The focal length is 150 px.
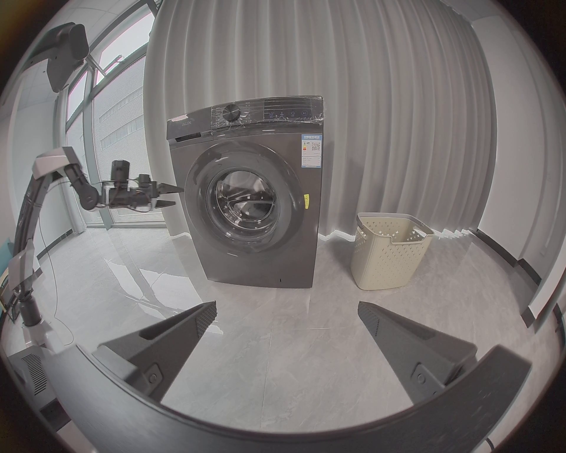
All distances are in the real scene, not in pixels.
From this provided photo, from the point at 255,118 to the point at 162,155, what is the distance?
1.071 m

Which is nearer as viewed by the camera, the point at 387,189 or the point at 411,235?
the point at 411,235

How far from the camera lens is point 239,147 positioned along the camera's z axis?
0.480 meters

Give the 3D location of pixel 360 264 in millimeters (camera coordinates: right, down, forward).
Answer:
(396, 200, 725)

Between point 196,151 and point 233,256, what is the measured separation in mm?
483

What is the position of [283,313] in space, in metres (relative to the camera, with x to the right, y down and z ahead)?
(0.001, 0.407, 0.649)

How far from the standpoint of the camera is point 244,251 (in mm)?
683

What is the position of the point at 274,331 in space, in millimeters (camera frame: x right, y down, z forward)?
(-36, 447, 571)

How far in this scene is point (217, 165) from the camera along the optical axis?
1.701 feet

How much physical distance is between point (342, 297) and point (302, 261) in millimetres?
298

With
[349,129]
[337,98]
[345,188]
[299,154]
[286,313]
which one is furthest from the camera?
[345,188]

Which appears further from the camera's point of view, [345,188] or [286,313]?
[345,188]

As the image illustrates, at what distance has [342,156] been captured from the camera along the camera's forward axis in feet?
3.188

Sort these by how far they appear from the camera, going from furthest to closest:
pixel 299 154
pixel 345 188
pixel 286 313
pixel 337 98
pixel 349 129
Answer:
pixel 345 188 → pixel 349 129 → pixel 337 98 → pixel 286 313 → pixel 299 154

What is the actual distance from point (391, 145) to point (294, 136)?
86.4cm

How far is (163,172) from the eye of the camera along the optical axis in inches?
40.88

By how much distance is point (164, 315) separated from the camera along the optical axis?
58.9 centimetres

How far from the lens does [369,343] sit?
0.477m

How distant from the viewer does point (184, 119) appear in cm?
43.3

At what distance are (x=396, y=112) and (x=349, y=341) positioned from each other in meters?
1.374

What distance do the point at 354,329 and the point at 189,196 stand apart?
2.952 ft

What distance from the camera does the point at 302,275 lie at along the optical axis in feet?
2.359

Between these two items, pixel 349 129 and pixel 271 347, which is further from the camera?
pixel 349 129
